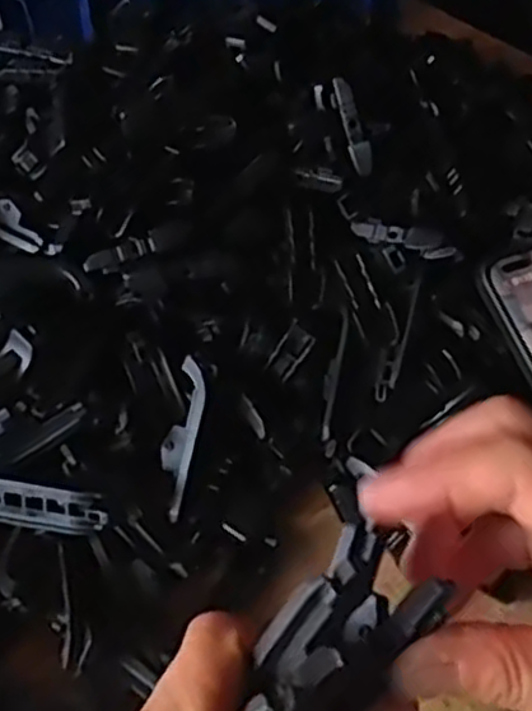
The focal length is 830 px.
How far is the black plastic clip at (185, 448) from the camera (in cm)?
36.2
